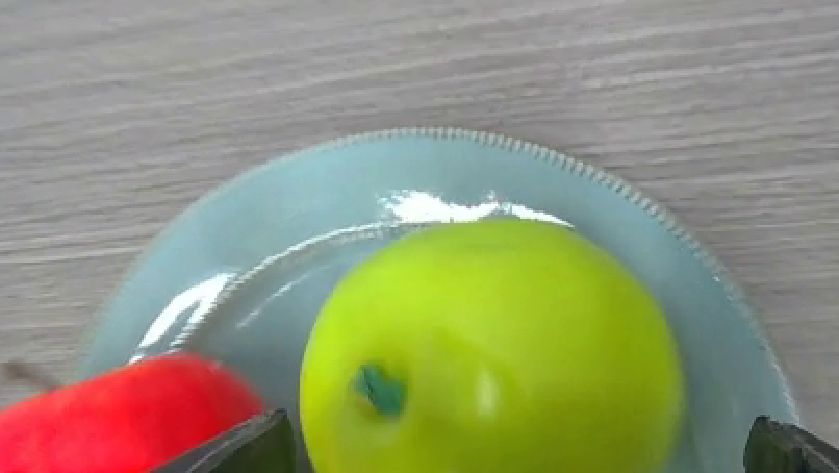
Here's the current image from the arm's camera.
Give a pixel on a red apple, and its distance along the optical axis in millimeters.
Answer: (65, 442), 162 mm
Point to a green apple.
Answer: (492, 390)
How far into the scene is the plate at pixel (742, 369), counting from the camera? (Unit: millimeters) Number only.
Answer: 200
